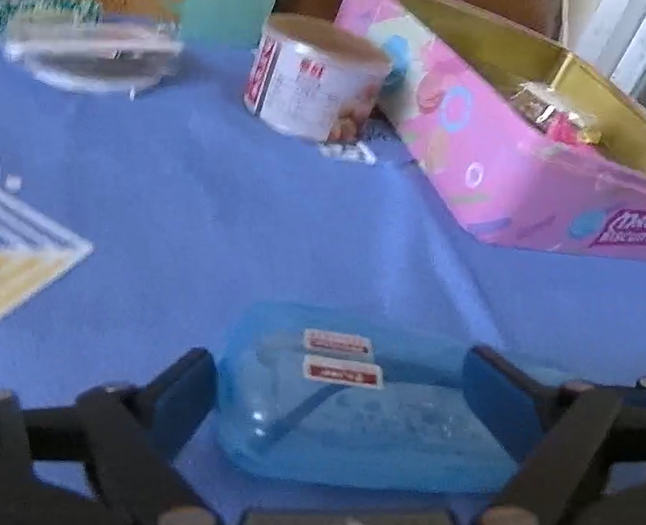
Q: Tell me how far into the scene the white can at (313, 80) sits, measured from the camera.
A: The camera sees the white can at (313, 80) at a depth of 0.303 m.
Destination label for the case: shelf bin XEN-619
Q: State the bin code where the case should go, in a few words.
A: XEN-619
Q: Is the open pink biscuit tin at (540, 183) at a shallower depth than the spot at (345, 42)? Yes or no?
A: Yes.
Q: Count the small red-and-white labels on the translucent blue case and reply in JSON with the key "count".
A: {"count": 2}
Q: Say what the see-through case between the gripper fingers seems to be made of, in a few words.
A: Translucent plastic
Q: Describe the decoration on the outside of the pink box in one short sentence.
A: It has colourful rings, round spots and streaks on a pink background.
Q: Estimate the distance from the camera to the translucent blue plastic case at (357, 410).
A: The camera's distance to the translucent blue plastic case at (357, 410) comes out to 0.143 m.
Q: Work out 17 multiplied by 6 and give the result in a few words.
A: It is 102
